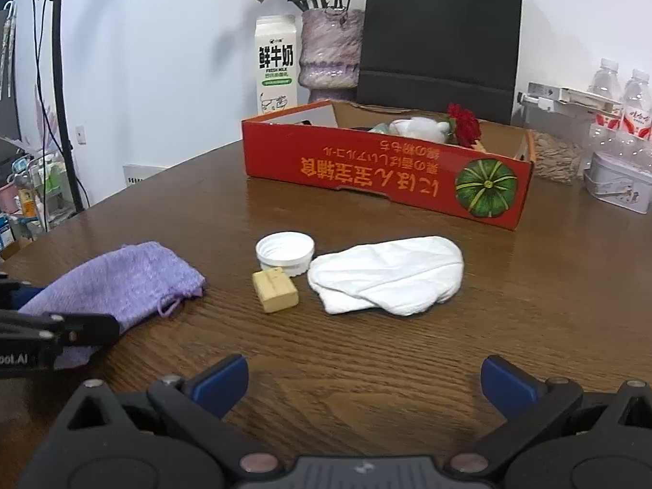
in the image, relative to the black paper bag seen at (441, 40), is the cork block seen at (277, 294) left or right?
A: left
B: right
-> A
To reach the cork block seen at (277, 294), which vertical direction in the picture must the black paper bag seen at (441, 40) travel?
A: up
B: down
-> B
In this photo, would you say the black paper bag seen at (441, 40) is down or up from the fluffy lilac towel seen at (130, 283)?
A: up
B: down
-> A
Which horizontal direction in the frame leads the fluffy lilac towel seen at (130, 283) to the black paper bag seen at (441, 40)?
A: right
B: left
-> A
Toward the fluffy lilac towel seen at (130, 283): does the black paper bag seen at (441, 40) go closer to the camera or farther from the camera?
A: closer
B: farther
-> A
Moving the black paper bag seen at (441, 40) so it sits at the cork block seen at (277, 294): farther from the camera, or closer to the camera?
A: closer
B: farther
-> A
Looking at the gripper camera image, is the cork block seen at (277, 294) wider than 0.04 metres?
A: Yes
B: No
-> B
